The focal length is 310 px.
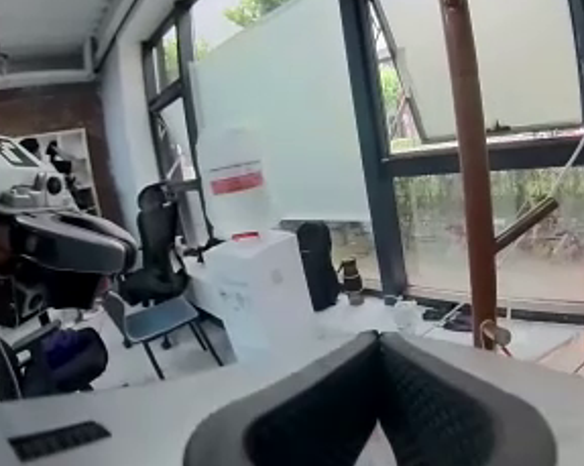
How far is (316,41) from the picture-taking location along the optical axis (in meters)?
1.447

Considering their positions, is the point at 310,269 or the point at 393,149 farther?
the point at 310,269

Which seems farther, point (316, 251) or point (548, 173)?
point (316, 251)

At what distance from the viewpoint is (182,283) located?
261.2cm

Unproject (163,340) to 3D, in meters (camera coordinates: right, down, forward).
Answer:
(-1.033, 0.861, 2.479)

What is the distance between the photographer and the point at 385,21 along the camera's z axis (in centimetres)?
120.1

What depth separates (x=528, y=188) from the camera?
3.244 ft

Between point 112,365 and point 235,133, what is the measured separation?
2.110 metres

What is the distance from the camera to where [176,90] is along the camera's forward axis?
9.030 ft

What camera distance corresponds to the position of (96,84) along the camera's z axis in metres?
3.865

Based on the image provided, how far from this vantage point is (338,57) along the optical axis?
1.372 meters

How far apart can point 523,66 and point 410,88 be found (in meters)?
0.550

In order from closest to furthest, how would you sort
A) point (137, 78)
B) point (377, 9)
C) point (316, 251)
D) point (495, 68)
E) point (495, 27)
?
point (495, 27) → point (495, 68) → point (377, 9) → point (316, 251) → point (137, 78)

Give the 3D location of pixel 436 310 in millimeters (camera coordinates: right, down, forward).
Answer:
(658, 385, 1341)

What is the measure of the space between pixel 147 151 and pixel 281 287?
281.8cm

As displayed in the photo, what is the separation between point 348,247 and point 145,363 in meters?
1.738

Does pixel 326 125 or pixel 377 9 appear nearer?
pixel 377 9

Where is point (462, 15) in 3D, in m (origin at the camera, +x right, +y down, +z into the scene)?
(0.177, -0.238, 0.247)

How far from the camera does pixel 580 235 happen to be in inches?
34.96

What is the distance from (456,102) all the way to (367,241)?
1461mm

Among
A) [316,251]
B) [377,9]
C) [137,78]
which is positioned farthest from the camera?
[137,78]

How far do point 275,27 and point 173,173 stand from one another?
2.244m

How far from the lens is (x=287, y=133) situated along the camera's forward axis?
5.925 ft
